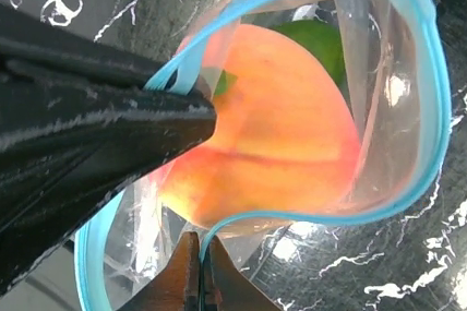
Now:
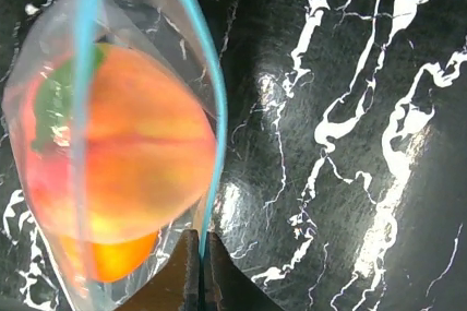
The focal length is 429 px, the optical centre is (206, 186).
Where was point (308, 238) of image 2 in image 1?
[441, 265]
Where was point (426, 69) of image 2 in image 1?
out of view
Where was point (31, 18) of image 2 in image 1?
out of view
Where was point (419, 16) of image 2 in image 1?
out of view
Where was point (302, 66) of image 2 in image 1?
out of view
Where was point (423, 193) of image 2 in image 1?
out of view
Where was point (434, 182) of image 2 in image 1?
out of view
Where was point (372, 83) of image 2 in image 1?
out of view
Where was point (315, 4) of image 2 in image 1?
out of view
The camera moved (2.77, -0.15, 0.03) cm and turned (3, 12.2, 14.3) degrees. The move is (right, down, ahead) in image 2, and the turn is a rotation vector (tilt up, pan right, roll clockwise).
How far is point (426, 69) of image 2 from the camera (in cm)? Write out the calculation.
Same point in image 1: out of view, so can't triangulate
Depth by eye ≈ 24.2 cm
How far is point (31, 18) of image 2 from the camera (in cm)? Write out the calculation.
Same point in image 1: out of view, so can't triangulate
Depth by eye ≈ 24.6 cm
